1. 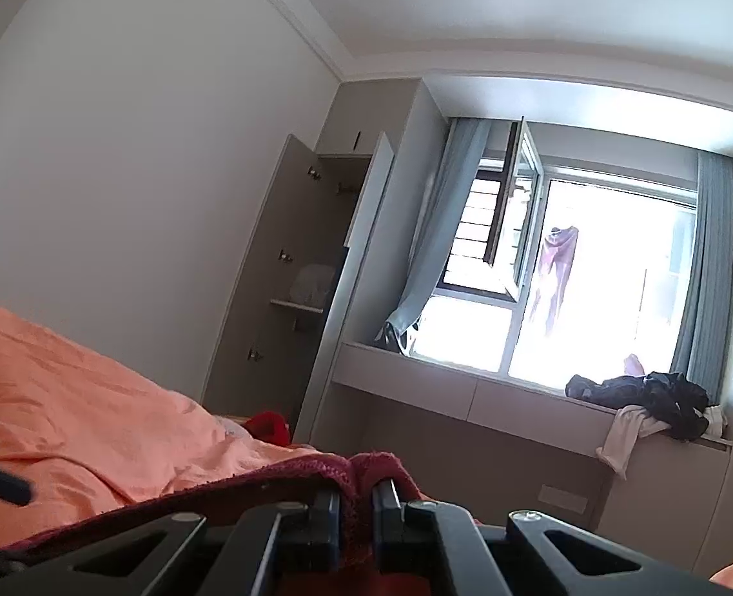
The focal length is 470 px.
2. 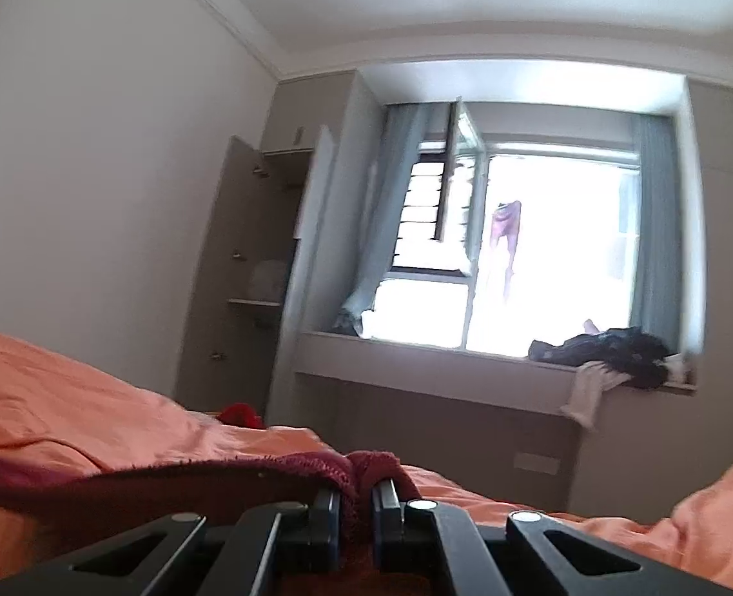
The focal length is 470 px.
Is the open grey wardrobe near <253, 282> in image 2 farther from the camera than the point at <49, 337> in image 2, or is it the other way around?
the open grey wardrobe near <253, 282> in image 2
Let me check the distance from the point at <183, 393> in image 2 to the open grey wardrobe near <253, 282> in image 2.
0.71m
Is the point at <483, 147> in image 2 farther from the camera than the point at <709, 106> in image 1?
yep
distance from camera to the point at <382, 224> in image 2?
2.59m
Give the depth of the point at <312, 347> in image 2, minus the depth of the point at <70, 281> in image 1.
0.64m
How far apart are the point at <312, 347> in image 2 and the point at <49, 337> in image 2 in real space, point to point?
1.16m
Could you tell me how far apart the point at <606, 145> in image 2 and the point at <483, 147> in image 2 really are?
0.74m
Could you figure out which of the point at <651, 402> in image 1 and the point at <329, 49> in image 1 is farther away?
the point at <329, 49> in image 1
